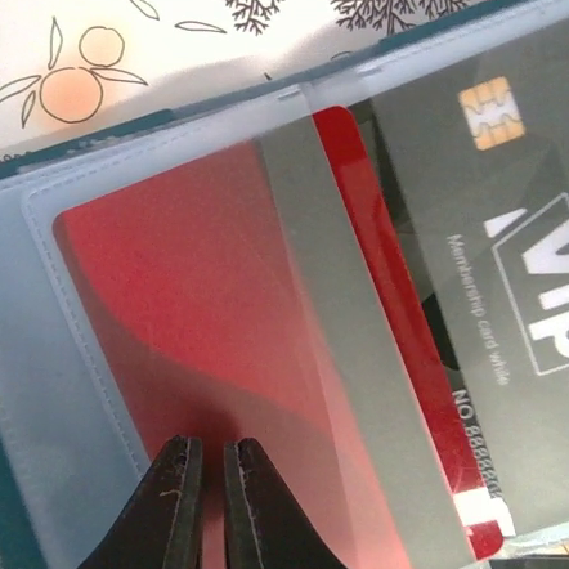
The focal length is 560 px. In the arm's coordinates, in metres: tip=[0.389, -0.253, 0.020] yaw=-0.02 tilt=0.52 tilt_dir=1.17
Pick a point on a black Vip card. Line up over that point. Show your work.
Black Vip card: at (561, 256)
Spot straight below the gripper: (216, 469)
Offset right in the picture ≈ 0.060 m
Offset up in the picture ≈ 0.036 m
Picture right, in the arm's axes = (cos(yaw), sin(yaw)) = (cos(-0.02), sin(-0.02)) = (1.000, -0.020)
Picture up, in the arm's axes = (-sin(yaw), cos(yaw)) = (0.020, 1.000)
Move = offset right × picture right + offset up × picture up = 0.060 × (1.000, -0.020) + 0.036 × (0.020, 1.000) = (0.061, 0.035) m
New position = tip + move = (0.389, -0.253) + (0.061, 0.035) = (0.450, -0.218) m
Length of the move = √(0.061² + 0.035²) = 0.070 m
Lined up before the move (within 0.02 m)? 0.070 ≥ 0.02, so no
